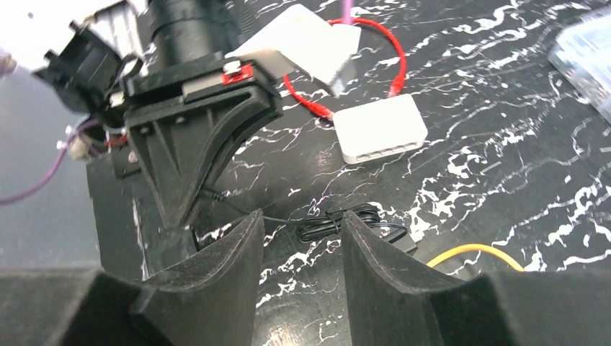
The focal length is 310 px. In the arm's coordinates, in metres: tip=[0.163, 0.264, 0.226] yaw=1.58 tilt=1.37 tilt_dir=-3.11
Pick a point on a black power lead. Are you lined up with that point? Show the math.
Black power lead: pixel (315, 227)
Going straight down, the gripper lands at: (324, 286)
Offset right in the image ~ -0.008 m
Offset up in the image ~ 0.065 m
Image right, in the arm's axes = (cos(yaw), sin(yaw)) = (cos(1.58), sin(1.58)) = (-0.009, 1.000)
Image up, in the arm's axes = (-sin(yaw), cos(yaw)) = (-1.000, -0.009)
Move = offset right * image right + offset up * image up = -0.008 * (-0.009, 1.000) + 0.065 * (-1.000, -0.009) = (-0.065, -0.009) m
Goal = tip + move = (0.163, 0.264) + (-0.065, -0.009) = (0.098, 0.255) m
Distance to move = sqrt((-0.065)**2 + (-0.009)**2) = 0.066 m
Lined up (within 0.02 m)? 0.066 >= 0.02, so no
